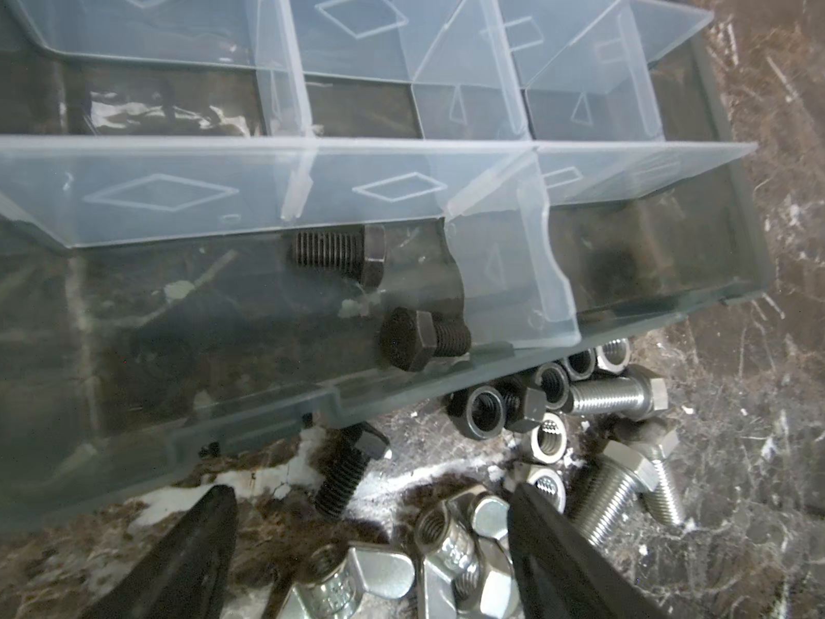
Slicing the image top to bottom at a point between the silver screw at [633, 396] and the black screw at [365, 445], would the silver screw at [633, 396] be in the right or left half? right
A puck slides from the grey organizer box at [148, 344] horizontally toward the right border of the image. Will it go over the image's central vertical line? yes
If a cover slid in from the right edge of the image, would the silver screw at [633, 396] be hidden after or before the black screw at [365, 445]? before
